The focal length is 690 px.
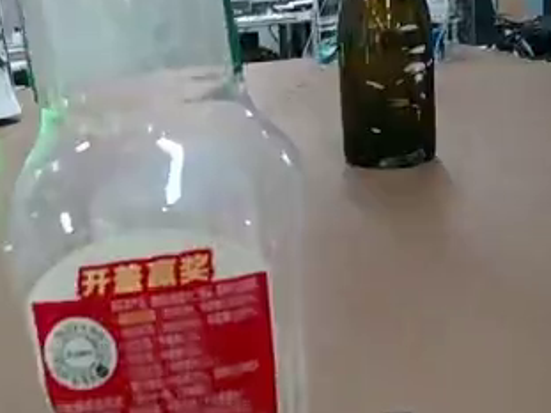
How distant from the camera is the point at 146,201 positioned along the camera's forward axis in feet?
0.379

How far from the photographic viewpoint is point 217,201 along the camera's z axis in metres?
0.118

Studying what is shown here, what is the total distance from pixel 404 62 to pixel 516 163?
0.431ft

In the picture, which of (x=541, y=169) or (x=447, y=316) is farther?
(x=541, y=169)

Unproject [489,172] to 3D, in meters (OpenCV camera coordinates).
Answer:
(0.179, -0.029, 0.590)

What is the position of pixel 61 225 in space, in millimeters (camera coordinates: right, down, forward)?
(-37, 3, 117)

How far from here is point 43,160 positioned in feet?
0.404

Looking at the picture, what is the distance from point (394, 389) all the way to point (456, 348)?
44mm

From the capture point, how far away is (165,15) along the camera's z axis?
0.117 m

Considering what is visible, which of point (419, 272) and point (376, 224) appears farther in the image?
point (376, 224)

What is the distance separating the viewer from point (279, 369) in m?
0.127

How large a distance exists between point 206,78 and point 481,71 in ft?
3.836

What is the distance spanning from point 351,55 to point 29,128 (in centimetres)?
63.3

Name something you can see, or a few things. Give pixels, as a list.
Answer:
- clear plastic drink bottle [158,362]

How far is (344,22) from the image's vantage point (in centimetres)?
62.4

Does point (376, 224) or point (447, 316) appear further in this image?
point (376, 224)

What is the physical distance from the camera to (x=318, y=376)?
304 millimetres

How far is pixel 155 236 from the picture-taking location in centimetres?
11.5
